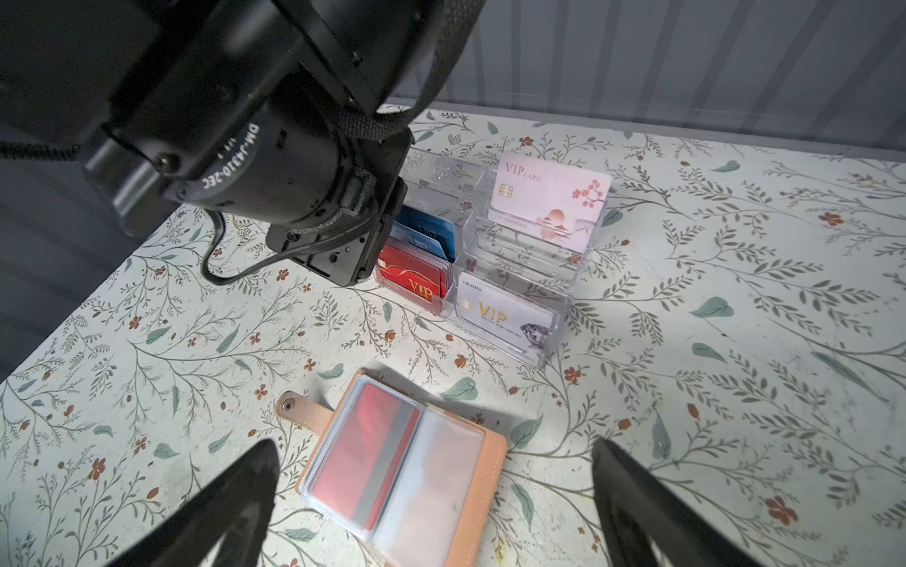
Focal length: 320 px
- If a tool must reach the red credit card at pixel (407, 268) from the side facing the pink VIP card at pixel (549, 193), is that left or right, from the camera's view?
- right
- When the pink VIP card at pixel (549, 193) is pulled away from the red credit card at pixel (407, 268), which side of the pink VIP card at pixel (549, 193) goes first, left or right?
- right
